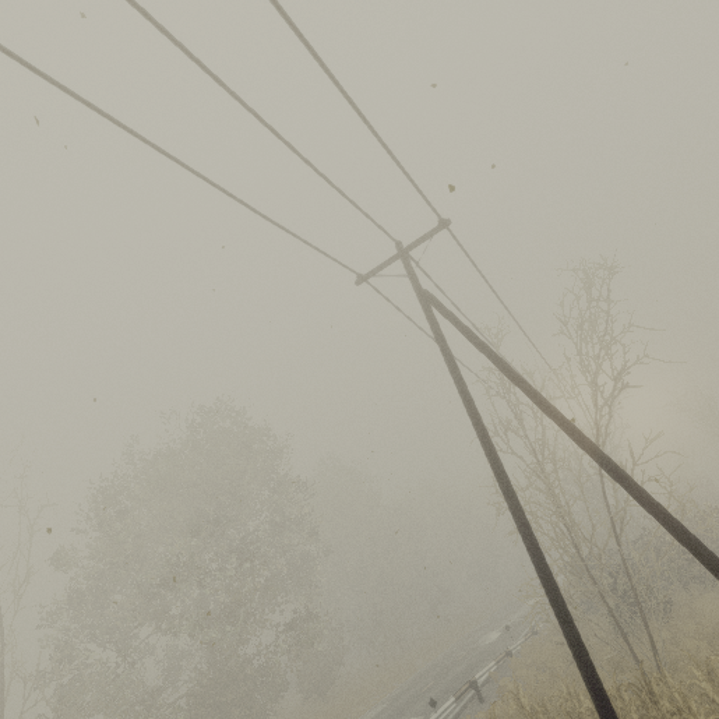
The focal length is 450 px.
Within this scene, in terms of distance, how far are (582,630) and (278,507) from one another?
17.2m

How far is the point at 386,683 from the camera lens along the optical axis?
29522mm

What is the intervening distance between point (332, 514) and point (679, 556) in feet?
101

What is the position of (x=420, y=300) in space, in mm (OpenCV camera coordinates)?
(1530, -1418, 11040)

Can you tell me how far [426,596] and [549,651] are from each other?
91.8 feet

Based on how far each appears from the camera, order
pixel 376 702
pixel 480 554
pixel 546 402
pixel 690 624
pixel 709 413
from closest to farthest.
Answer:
pixel 546 402
pixel 690 624
pixel 376 702
pixel 709 413
pixel 480 554

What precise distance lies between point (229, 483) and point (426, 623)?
2718cm

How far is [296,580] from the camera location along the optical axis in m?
28.4

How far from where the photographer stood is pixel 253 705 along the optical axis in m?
26.4

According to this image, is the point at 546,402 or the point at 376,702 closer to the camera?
the point at 546,402

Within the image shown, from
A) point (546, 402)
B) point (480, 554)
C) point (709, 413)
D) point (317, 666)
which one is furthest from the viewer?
point (480, 554)

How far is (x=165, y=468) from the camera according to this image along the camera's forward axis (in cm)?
2479

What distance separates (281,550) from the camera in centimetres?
2661

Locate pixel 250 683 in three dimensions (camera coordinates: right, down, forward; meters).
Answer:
(-6.35, 19.01, 26.67)

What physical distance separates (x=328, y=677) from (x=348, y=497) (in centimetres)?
1646

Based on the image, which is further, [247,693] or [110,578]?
[247,693]

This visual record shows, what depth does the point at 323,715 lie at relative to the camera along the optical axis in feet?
88.0

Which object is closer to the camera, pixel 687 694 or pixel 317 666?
pixel 687 694

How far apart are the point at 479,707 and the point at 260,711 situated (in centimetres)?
1453

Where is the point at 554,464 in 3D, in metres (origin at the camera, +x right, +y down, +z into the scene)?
(6.28, 3.40, 14.37)
